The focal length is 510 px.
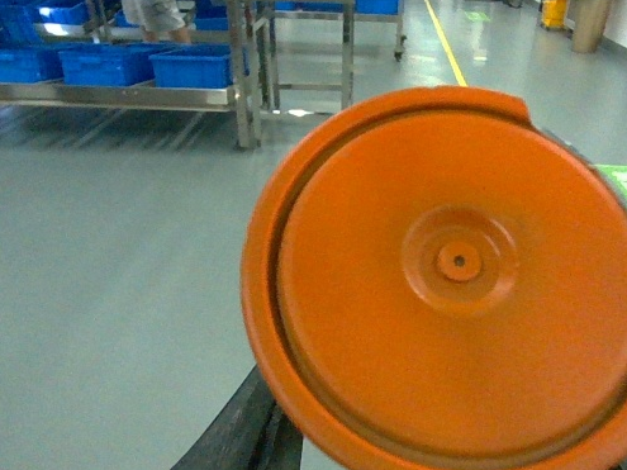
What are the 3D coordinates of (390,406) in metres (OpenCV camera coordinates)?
(0.010, 0.022, 0.065)

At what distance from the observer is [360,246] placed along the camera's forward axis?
0.220 feet

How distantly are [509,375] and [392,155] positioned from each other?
33mm

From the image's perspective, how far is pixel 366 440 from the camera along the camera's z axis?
2.57 inches

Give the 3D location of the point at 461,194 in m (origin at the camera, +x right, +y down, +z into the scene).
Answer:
(0.019, -0.005, 0.065)

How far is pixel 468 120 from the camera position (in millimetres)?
63

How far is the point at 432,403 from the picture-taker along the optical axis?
2.57 inches

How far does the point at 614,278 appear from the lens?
6.3cm

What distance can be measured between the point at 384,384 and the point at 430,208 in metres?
0.02

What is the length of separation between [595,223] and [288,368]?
44 millimetres

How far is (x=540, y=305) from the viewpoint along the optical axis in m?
0.07

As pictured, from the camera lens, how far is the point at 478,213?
6.5cm

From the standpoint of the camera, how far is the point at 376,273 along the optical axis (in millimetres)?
67

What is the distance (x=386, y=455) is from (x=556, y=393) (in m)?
0.02

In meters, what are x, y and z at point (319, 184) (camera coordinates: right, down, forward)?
(0.001, -0.007, 0.066)

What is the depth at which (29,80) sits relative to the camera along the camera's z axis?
238.1 centimetres

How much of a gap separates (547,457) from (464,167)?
0.04 metres
